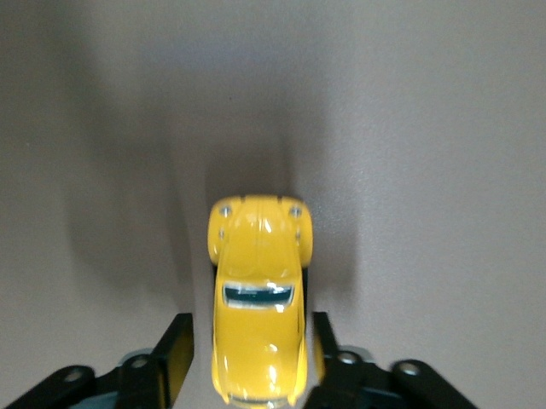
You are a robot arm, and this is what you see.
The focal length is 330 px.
From where this photo was taken, how far away is point <186, 117>? Reply in plain English.
Answer: Roughly 6.0 in from the viewpoint.
Say how far point <223, 129> is from point <199, 68>. Reply in plain English.
Answer: Around 1.1 in.
In this picture, how far from the camera is point <398, 189>? Reply in plain English.
Answer: Somewhere near 6.2 in.
Straight-line distance, point <398, 189> to point <488, 288>? Reply in plain English.
Answer: Best guess: 2.8 in.
Along the viewing direction, how far away is point <223, 129>? Reply in plain English.
Answer: About 6.1 in.
how about point <2, 221>, is it farther than 10 in from the camera
(Y/N)
Answer: N
What's the depth of point <488, 288> in this frame? Reply in plain English.
Answer: About 6.5 in from the camera.
Say the depth of point <199, 68>. Reply in plain English.
Answer: That's 5.9 in.
